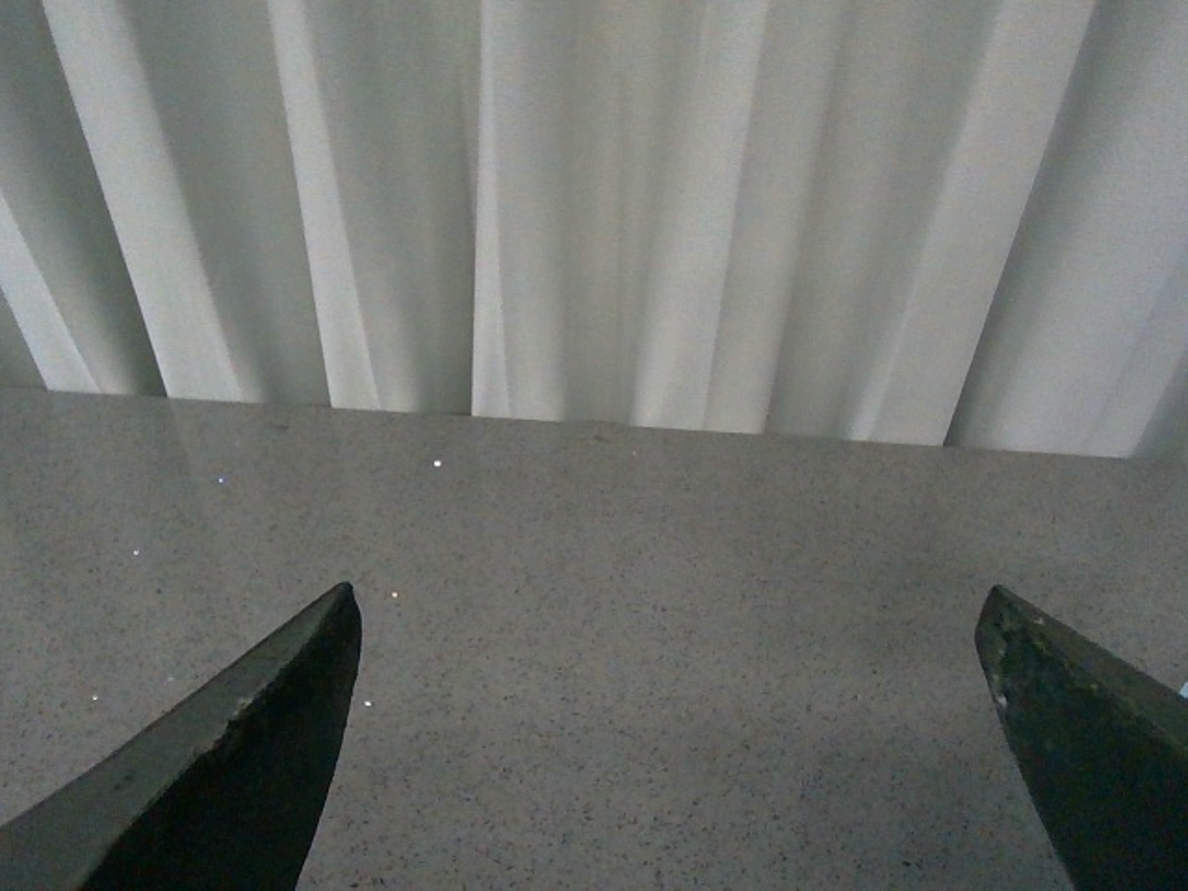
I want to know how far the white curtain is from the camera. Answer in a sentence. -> The white curtain has a depth from the camera of 56.0 cm.
